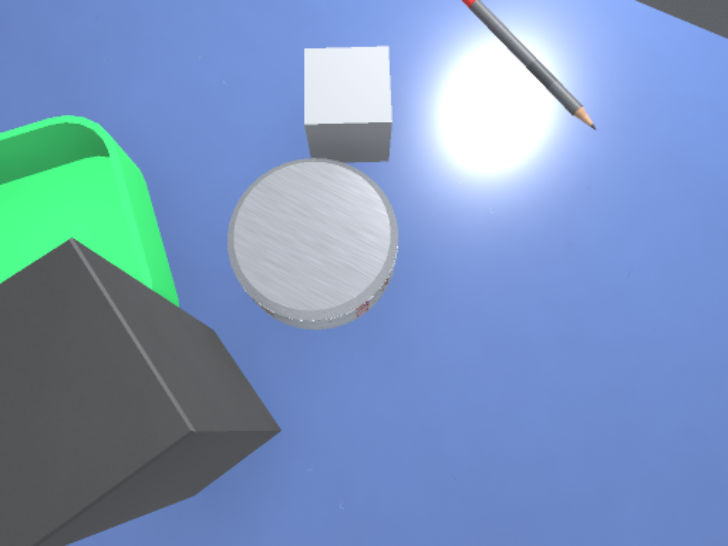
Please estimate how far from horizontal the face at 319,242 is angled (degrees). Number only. 0
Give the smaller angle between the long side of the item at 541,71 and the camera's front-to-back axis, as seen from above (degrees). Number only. 37
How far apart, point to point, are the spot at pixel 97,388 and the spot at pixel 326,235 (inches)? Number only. 6.0
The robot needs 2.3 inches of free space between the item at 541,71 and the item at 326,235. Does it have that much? Yes
